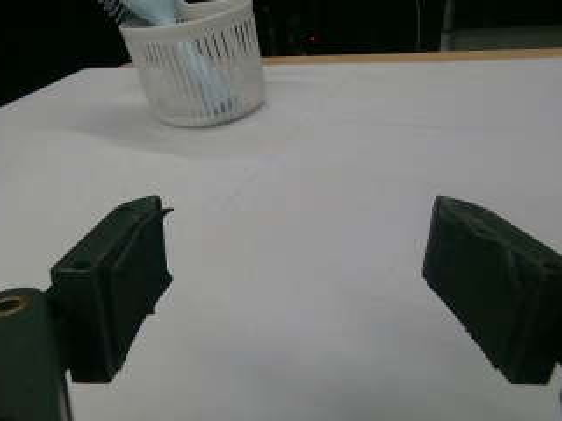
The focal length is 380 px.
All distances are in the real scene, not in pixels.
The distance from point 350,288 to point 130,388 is 11 centimetres.
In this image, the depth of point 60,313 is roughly 7 centimetres.
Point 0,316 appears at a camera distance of 6 centimetres.
